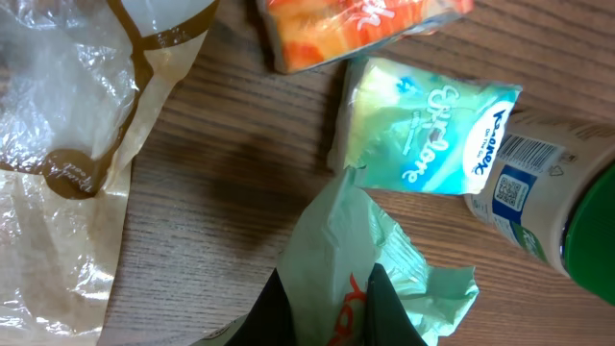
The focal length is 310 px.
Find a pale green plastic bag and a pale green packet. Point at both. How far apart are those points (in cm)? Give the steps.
Pale green plastic bag: at (349, 236), depth ~ 8.1 cm
Pale green packet: at (421, 120), depth ~ 12.3 cm
Difference across the image ~ 5.0 cm
Depth difference = 12.3 - 8.1 = 4.2 cm
Straight-line distance = sqrt(difference across the image**2 + depth difference**2) = sqrt(5.0**2 + 4.2**2) = 6.5 cm
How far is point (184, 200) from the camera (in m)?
0.142
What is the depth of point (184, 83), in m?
0.126
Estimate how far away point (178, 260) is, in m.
0.152
